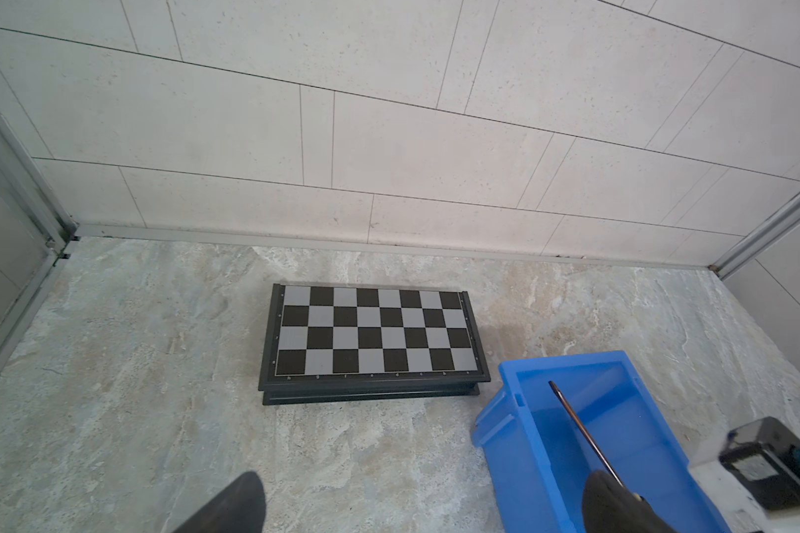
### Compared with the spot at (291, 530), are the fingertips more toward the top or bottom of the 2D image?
top

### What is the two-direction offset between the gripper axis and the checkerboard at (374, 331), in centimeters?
left 6.1 centimeters / down 12.6 centimeters

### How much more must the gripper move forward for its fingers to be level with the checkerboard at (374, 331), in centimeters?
25.6 centimeters

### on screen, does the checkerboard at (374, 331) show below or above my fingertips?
above

